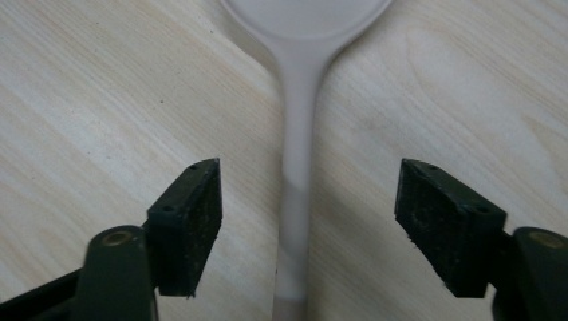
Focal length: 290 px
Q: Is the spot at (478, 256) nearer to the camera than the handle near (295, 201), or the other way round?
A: spot at (478, 256)
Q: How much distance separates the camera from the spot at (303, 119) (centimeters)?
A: 14
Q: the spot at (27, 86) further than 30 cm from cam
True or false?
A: false
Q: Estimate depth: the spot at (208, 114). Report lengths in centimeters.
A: 14
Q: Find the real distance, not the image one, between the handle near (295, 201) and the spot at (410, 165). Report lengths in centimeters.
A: 5
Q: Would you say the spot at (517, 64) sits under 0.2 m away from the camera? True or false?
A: true
